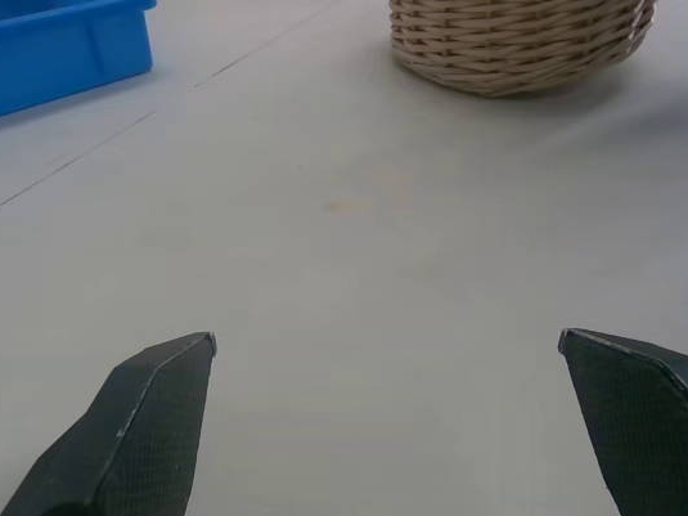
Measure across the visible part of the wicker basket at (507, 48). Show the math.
Real span: about 17.4 cm
Edges: (392, 48), (635, 48)
Span in the image = 635 - 392 = 243 px
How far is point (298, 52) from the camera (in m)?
0.445
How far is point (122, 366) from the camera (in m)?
0.076
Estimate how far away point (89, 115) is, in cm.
36.7
